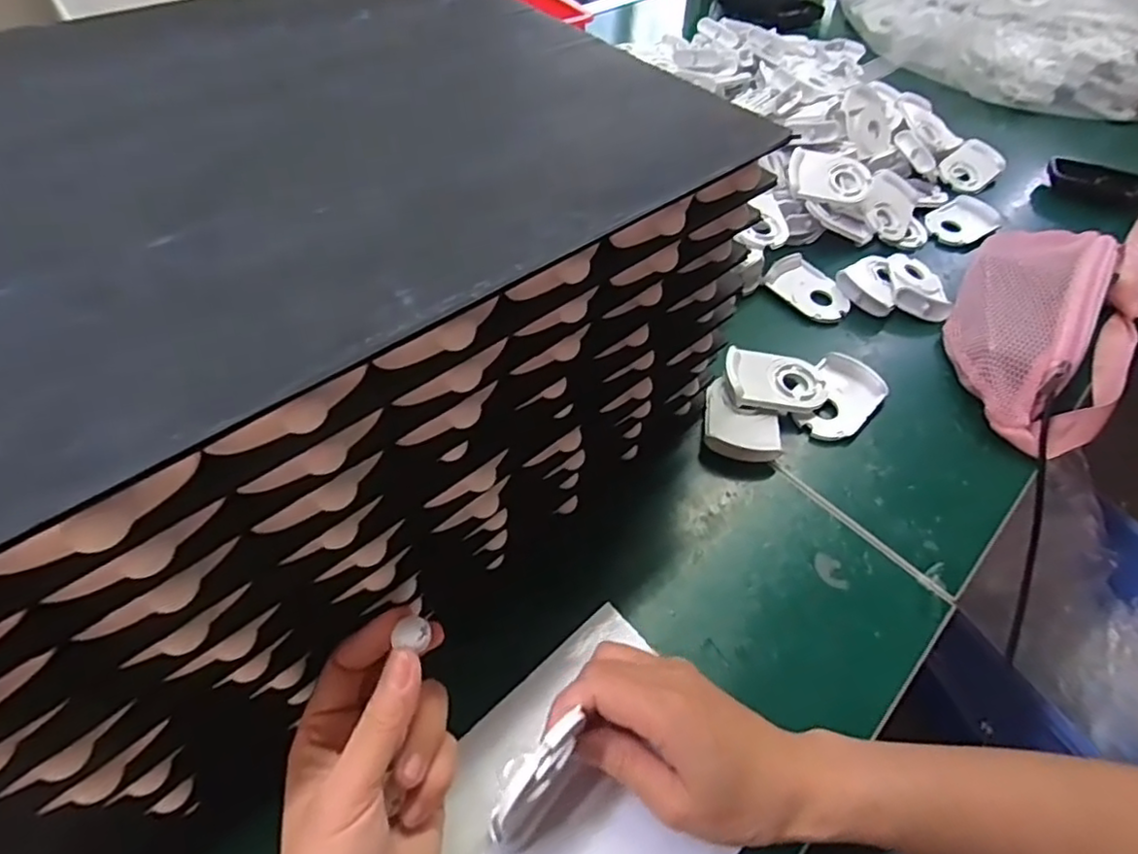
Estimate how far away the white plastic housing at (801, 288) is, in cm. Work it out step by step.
Endpoints: (773, 263), (843, 318)
Real span ≈ 8.5 cm
Span in the image = √((843 − 773)² + (318 − 263)²) = 89 px
Focal length ≈ 640 px
Distance = focal length × real span / span in the image = 640 × 8.5 / 89 = 61.1 cm
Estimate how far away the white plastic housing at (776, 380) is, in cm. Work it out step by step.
Endpoints: (724, 374), (828, 392)
Real span ≈ 8.6 cm
Span in the image = √((828 − 724)² + (392 − 374)²) = 106 px
Distance = focal length × real span / span in the image = 640 × 8.6 / 106 = 51.9 cm
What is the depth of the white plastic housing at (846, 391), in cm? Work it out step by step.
Endpoints: (865, 364), (811, 437)
Real span ≈ 7.5 cm
Span in the image = √((865 − 811)² + (437 − 364)²) = 91 px
Distance = focal length × real span / span in the image = 640 × 7.5 / 91 = 52.7 cm
